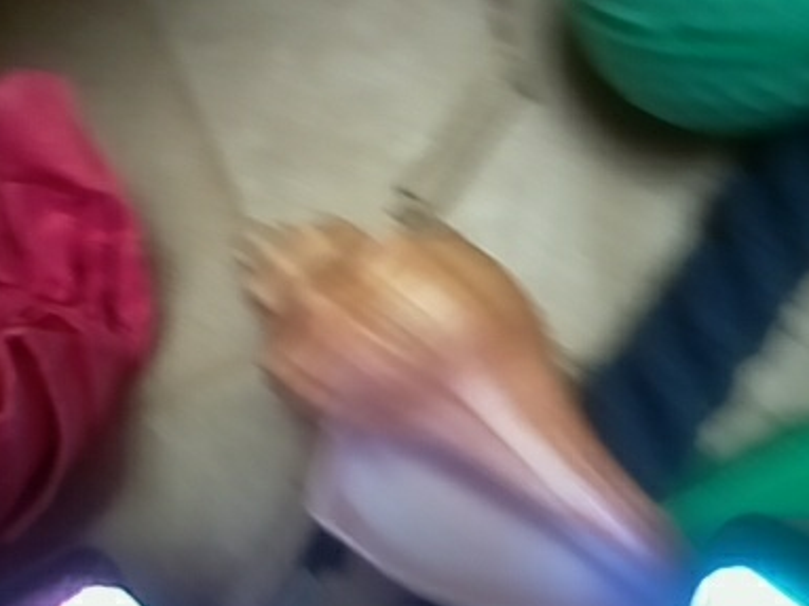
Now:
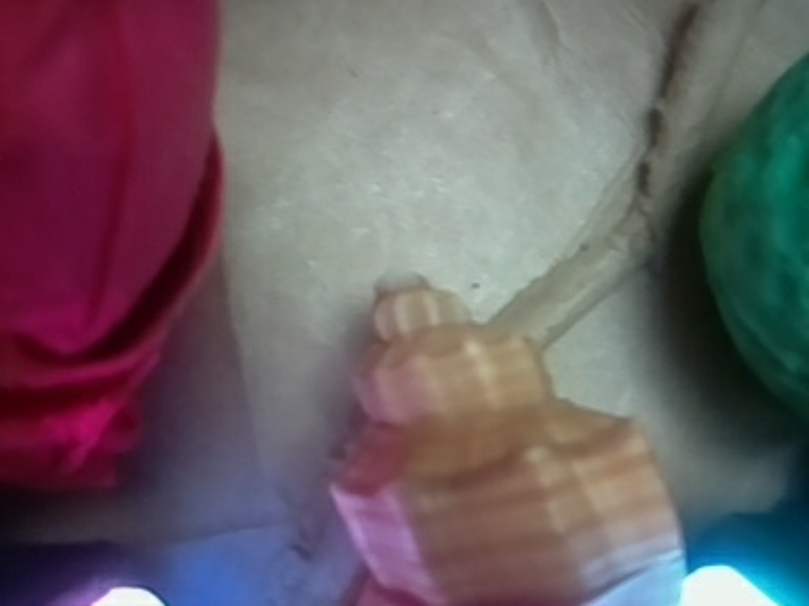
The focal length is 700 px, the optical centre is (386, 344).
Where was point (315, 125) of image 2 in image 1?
[256, 55]
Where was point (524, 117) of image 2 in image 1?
[396, 7]
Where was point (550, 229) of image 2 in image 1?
[434, 77]
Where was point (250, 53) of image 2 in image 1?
[201, 21]
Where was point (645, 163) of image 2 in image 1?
[489, 14]
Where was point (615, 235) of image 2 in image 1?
[481, 68]
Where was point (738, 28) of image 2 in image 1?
out of view
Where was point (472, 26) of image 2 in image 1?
out of view
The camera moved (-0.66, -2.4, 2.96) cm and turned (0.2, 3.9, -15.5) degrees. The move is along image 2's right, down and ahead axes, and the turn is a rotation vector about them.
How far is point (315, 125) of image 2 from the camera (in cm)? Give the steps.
Match in image 1: (256, 55)
Lens distortion: small
With the camera's turn undone = (256, 55) rotated by (-0.2, -3.9, 15.5) degrees = (290, 24)
Shift in y = 24 − 125 = -101 px
Pixels from centre = 24 − 344 = -320 px
Depth = (focal length × move down − pixels from centre × move ahead) / shift = (700 × (-2.4) − (-320) × 2.96) / (-101) = (-1680 − (-947.2)) / (-101) = -732.8 / (-101) = 7.3 cm
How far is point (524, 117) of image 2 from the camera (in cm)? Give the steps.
Match in image 1: (396, 7)
Lens distortion: small
With the camera's turn undone = (396, 7) rotated by (-0.2, -3.9, 15.5) degrees = (438, 19)
Shift in y = 19 − 117 = -98 px
Pixels from centre = 19 − 344 = -325 px
Depth = (focal length × move down − pixels from centre × move ahead) / shift = (700 × (-2.4) − (-325) × 2.96) / (-98) = (-1680 − (-962)) / (-98) = -718 / (-98) = 7.3 cm
